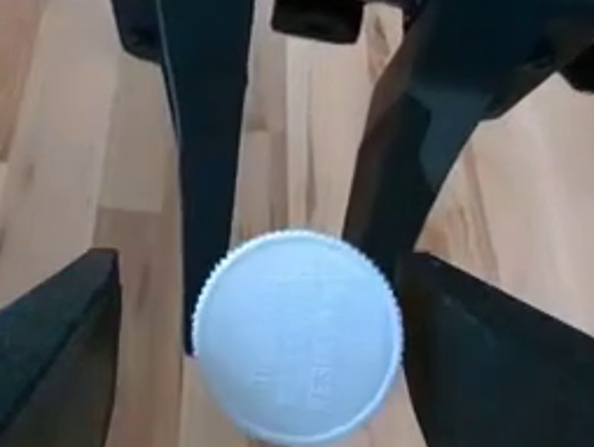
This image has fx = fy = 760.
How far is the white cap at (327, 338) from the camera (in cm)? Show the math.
Physical span ≈ 2.6 cm
Edges: (192, 338), (401, 338)
Apparent span = 401 - 192 = 209 px
Depth = focal length × physical span / apparent span = 760 × 2.6 / 209 = 9.5 cm
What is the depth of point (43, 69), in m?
0.387
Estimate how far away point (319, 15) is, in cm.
17.9
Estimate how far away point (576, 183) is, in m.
0.375
